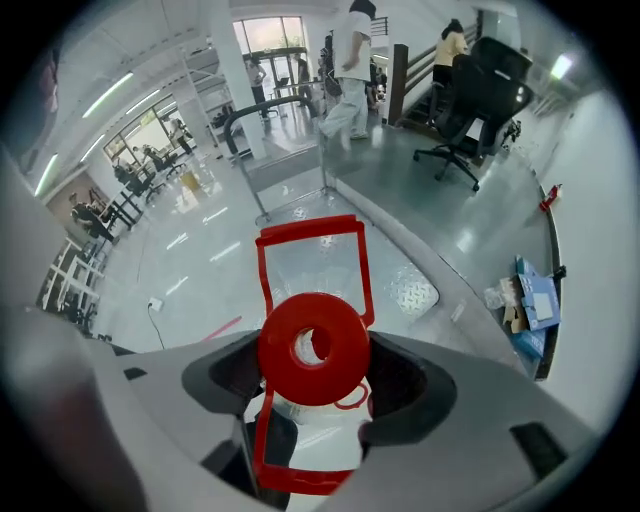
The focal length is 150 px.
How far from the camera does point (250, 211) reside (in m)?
1.393

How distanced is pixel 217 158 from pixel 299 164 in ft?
10.183

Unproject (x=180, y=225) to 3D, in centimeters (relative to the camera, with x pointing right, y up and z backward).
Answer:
(-170.0, 41.1, -145.9)

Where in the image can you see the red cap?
(313, 347)

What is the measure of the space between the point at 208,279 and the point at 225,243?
34.8cm

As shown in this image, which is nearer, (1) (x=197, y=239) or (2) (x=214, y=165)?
(1) (x=197, y=239)

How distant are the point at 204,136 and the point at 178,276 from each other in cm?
570.2

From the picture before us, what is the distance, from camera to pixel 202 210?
1.546 meters

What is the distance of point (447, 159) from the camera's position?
0.938 meters

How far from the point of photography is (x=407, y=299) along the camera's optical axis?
0.652 m

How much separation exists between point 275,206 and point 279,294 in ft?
2.771

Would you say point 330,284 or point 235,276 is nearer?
point 330,284

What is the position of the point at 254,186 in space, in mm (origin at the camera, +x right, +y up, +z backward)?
(-374, 420, -793)

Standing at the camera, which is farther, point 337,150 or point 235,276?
point 337,150

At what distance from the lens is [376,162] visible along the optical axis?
113.3 cm

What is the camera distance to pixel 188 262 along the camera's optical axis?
3.749ft

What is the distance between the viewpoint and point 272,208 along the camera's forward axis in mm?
1341

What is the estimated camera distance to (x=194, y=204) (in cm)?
166.3
